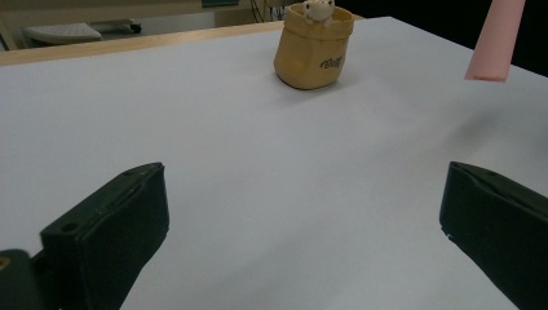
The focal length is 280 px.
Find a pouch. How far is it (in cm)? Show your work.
Location: (314, 44)
Edge pixels: (281, 36), (345, 51)
Size in pixels = sqrt((345 - 281)^2 + (51 - 36)^2) = 66 px
Real size: about 7.4 cm
Depth = focal length * real size / size in pixels = 280 * 7.4 / 66 = 31.4 cm
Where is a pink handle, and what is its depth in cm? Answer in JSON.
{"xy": [494, 39], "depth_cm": 23.3}
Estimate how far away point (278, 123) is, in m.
0.276
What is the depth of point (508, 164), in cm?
26.9
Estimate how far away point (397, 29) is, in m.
0.569
